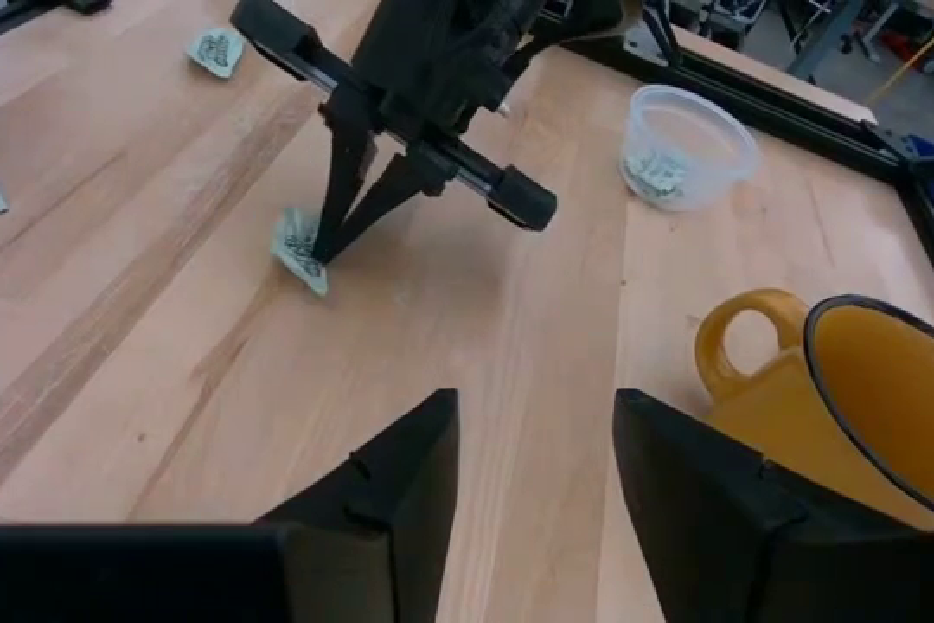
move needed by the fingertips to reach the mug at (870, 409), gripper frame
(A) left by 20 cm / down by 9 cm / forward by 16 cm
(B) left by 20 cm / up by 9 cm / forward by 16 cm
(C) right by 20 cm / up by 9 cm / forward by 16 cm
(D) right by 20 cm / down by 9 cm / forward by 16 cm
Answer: (D) right by 20 cm / down by 9 cm / forward by 16 cm
